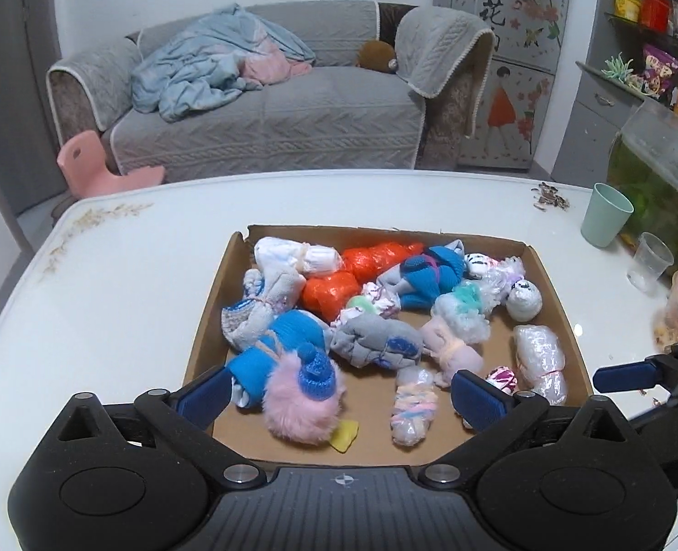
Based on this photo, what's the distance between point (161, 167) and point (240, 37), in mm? 665 millimeters
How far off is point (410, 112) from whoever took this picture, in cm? 108.7 centimeters
